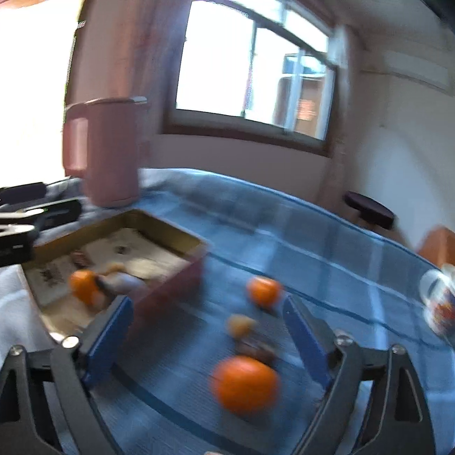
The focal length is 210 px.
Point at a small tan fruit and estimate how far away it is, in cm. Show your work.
Location: (240, 324)
Edge pixels: (233, 339), (245, 315)
Size in pixels = sqrt((245 - 233)^2 + (339 - 315)^2) = 27 px
Real size ≈ 2.5 cm
Distance = focal length * real size / size in pixels = 210 * 2.5 / 27 = 19.4 cm
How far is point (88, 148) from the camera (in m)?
0.359
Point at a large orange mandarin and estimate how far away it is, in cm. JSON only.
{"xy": [246, 384], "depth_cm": 12.2}
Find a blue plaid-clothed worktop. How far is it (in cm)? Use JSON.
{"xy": [335, 259], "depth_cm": 32.7}
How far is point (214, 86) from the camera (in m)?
1.150
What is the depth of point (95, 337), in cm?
7.0
